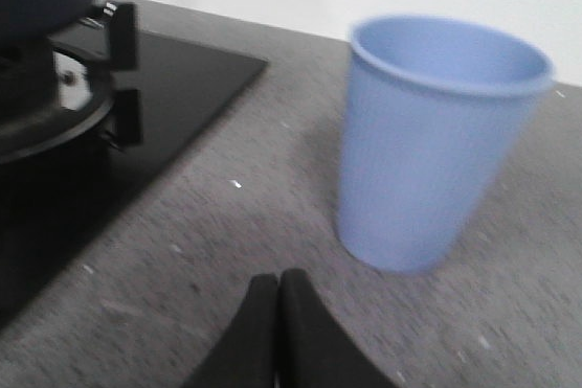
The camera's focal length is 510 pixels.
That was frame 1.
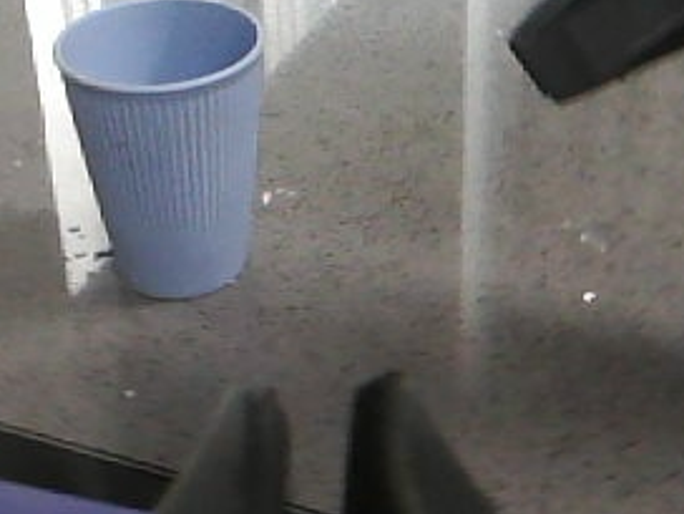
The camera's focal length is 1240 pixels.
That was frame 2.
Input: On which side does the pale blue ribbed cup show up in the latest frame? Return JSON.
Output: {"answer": "left"}
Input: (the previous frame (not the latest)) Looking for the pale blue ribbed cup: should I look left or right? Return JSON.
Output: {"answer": "right"}
